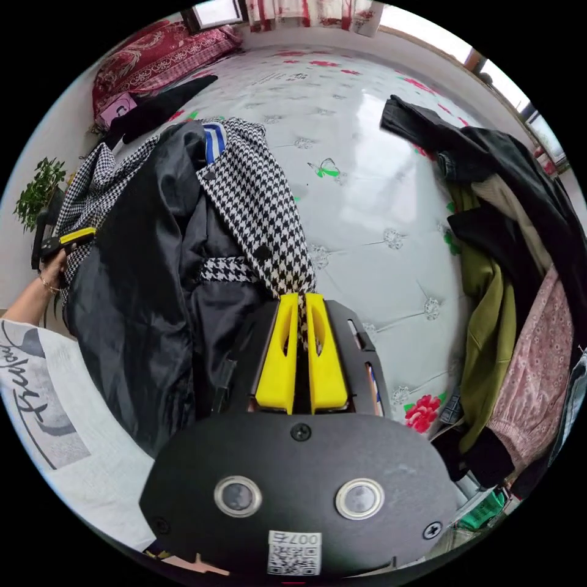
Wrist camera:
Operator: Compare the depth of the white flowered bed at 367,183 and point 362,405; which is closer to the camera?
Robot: point 362,405
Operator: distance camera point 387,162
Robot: 8.7 inches
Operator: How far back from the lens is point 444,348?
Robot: 8.5 inches
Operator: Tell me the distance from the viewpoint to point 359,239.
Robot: 8.6 inches
